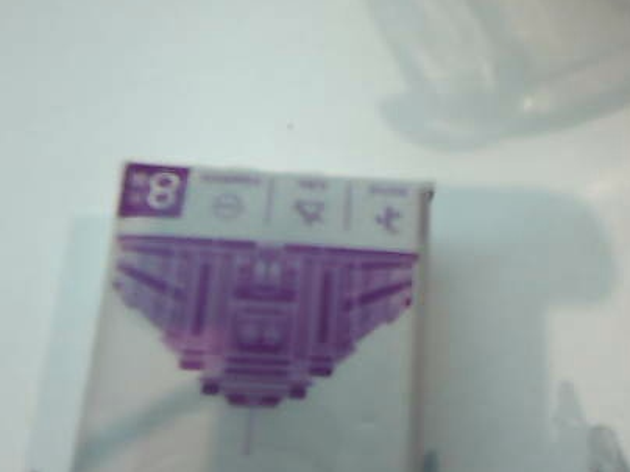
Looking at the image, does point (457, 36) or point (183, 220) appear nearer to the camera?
point (183, 220)

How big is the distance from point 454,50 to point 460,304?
6.0 centimetres

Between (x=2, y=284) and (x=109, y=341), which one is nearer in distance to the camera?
(x=109, y=341)

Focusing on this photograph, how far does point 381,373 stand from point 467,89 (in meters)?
0.076

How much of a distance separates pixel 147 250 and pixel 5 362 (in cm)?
4.4

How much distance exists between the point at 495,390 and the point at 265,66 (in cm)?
8.5

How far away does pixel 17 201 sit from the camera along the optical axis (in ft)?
0.488

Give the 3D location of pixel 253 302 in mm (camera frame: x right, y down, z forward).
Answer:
(-10, 11, 113)

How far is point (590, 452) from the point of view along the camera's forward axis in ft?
0.444

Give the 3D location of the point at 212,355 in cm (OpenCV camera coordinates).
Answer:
(-1.5, 1.8, 11.1)

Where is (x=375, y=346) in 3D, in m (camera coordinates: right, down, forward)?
(0.009, 0.017, 0.112)

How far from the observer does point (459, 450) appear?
0.136 meters

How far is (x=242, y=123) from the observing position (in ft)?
0.506

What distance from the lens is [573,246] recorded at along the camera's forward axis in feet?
0.483

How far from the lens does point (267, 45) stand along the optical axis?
0.525ft

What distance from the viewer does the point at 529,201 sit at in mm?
150

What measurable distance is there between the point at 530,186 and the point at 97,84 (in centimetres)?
9.6

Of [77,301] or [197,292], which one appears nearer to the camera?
[197,292]

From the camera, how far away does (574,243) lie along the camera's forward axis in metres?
0.147

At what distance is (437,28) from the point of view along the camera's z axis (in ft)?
0.531

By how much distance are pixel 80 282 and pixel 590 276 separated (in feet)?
0.340
